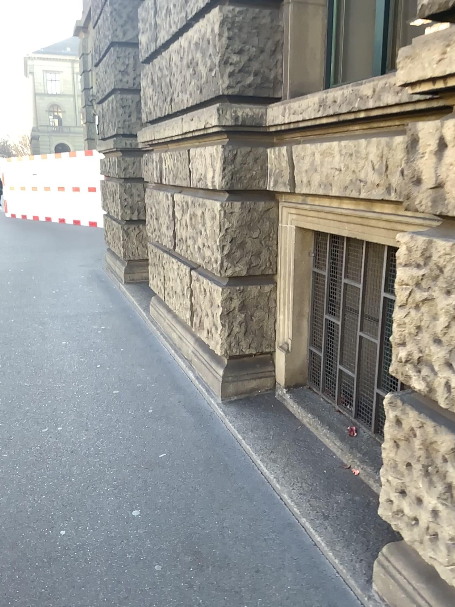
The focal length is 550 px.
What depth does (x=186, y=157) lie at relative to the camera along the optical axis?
3747 mm

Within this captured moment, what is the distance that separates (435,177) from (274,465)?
176cm

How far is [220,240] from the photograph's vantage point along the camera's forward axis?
11.0ft

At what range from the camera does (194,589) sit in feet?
6.59

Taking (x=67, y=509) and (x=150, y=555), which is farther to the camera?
(x=67, y=509)

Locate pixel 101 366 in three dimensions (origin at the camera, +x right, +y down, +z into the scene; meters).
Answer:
(-0.98, 0.49, 4.25)

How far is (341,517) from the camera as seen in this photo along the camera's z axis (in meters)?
2.30

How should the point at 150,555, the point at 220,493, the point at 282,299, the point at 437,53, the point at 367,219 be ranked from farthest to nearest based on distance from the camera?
the point at 282,299, the point at 220,493, the point at 367,219, the point at 150,555, the point at 437,53

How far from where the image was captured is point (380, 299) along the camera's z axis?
2.56m

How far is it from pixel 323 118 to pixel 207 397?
74.9 inches

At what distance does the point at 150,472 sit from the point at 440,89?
216 centimetres

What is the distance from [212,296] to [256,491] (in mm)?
1271

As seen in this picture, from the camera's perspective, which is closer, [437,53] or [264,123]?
[437,53]

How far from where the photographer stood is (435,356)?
4.93 ft

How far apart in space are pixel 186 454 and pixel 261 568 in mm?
939

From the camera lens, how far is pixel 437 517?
1.55 metres

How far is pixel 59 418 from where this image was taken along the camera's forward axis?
3403 millimetres

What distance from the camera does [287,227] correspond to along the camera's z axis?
319 cm

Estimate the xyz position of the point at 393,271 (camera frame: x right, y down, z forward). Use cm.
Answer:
(66, -13, 217)

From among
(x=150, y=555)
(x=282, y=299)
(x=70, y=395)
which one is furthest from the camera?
(x=70, y=395)

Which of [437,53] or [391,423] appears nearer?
[437,53]

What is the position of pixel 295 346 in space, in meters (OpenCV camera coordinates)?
(0.43, 0.27, 3.45)

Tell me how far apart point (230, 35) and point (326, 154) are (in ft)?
3.30
